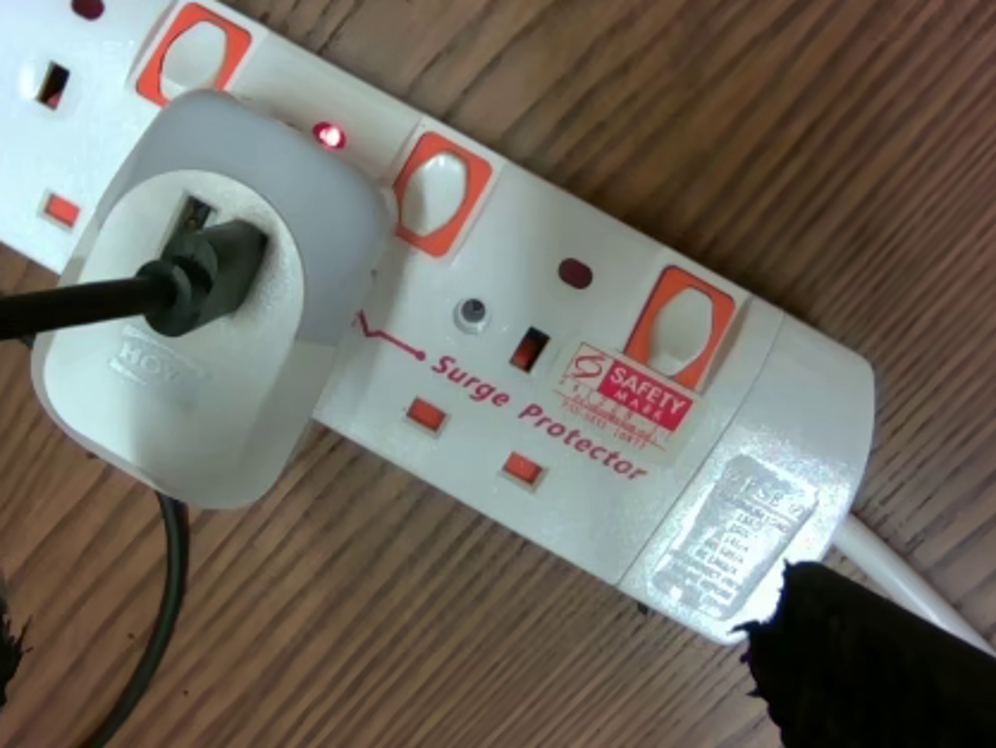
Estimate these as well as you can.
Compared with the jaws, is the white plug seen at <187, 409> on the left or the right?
left
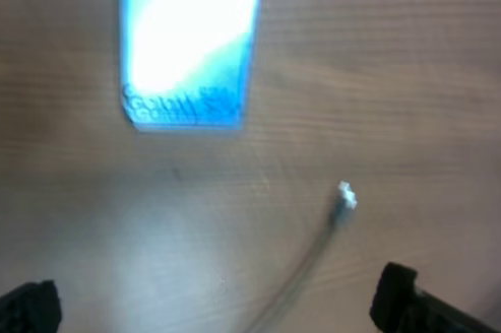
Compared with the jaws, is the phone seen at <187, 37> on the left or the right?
left
